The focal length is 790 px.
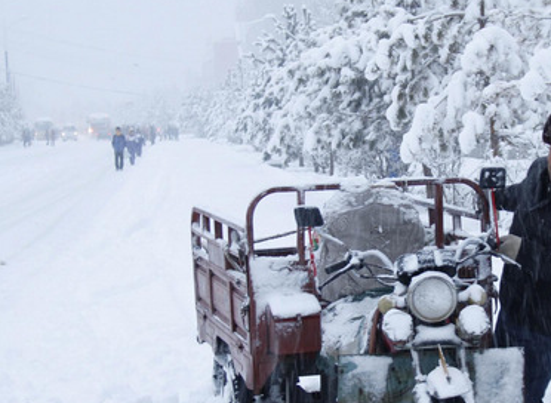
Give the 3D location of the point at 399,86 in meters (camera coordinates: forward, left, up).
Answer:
(14.90, -2.34, 2.16)

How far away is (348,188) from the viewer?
504 cm

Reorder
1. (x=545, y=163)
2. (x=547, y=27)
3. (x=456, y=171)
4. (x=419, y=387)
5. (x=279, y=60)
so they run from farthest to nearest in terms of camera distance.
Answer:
(x=279, y=60) > (x=456, y=171) > (x=547, y=27) > (x=545, y=163) > (x=419, y=387)

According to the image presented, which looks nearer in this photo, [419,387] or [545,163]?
[419,387]

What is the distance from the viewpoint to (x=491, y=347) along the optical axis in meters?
4.25

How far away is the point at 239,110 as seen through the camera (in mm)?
50838

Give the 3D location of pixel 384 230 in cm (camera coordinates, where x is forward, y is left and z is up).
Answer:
(509, -71, -19)

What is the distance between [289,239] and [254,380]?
29.8ft

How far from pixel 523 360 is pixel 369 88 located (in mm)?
15532

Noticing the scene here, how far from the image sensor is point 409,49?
46.1ft

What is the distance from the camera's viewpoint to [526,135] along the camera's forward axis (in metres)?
12.7

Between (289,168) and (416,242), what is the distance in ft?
99.5

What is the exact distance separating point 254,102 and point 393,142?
24220 mm

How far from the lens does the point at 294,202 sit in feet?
58.0

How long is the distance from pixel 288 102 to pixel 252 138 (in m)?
13.4

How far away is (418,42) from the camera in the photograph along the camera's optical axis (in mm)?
13865

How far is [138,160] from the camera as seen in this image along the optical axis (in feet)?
145

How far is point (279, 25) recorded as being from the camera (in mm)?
36475

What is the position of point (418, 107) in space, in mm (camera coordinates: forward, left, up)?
(13599, -2469, 1621)

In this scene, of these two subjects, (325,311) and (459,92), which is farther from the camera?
(459,92)

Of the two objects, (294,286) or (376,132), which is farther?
(376,132)

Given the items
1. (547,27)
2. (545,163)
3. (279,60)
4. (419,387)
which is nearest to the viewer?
(419,387)

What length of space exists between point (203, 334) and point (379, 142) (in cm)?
1358
